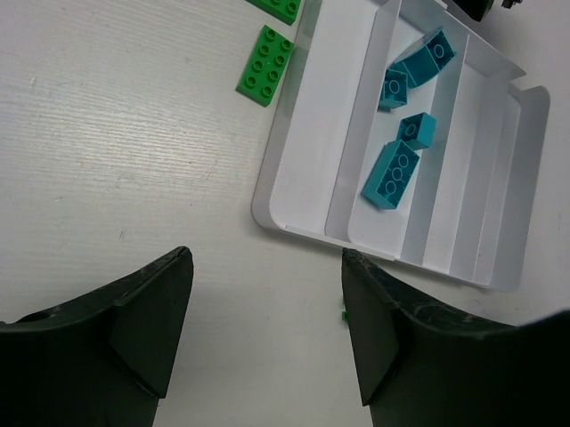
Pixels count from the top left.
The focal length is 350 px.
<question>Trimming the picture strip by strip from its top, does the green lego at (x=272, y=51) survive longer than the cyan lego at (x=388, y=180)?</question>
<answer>No</answer>
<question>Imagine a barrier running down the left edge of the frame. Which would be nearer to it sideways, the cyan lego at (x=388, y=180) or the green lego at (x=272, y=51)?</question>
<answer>The green lego</answer>
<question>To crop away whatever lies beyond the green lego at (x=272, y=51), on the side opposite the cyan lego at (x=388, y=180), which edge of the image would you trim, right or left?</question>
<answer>Left</answer>
